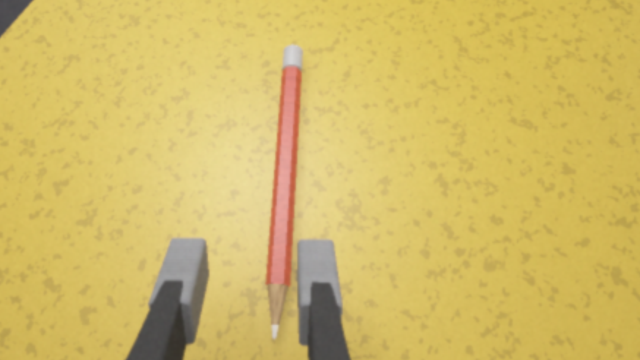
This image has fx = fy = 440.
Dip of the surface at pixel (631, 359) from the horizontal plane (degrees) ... 0
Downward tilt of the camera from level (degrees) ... 69
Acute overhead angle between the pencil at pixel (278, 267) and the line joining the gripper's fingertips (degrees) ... 87
